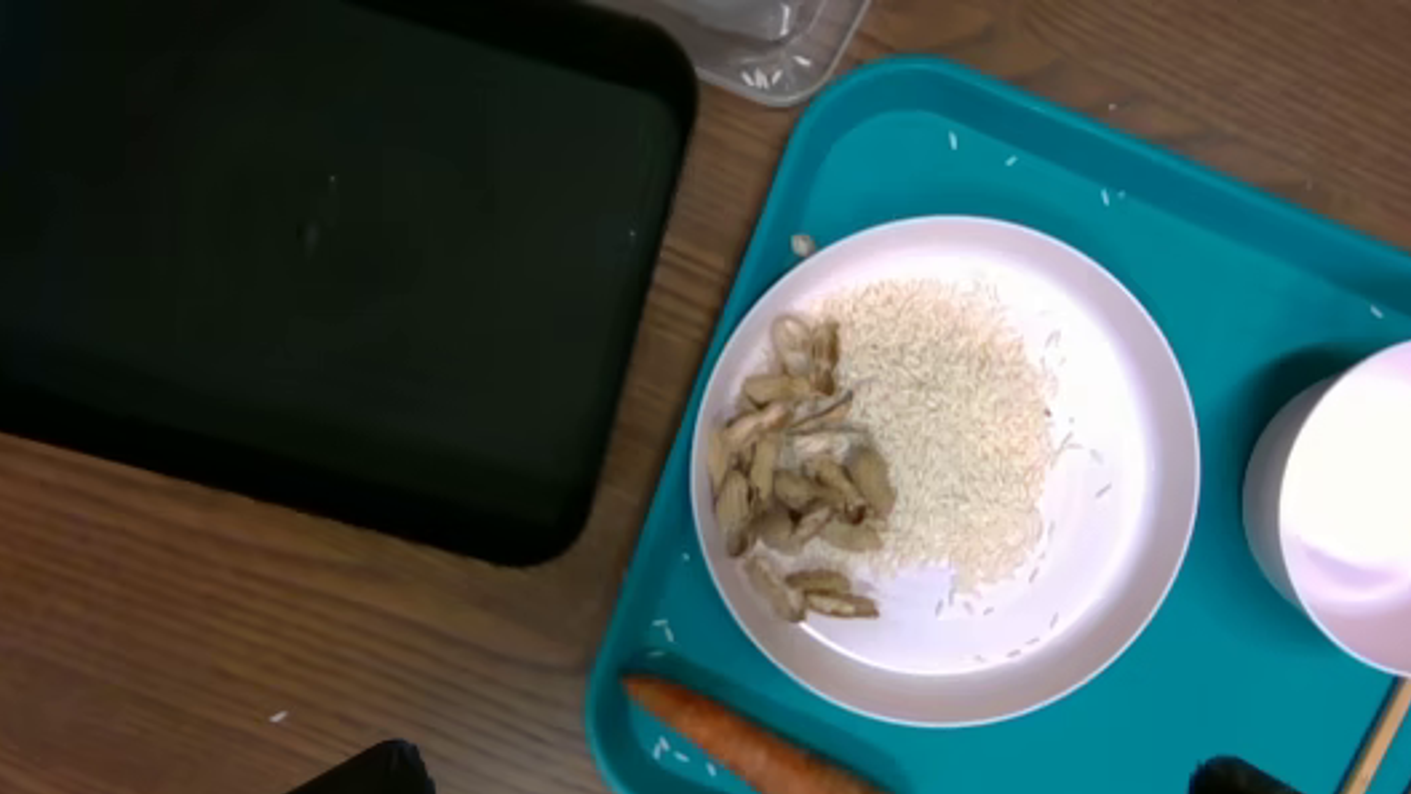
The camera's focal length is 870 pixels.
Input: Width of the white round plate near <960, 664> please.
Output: 7.4 in
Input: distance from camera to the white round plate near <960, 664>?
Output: 13.4 in
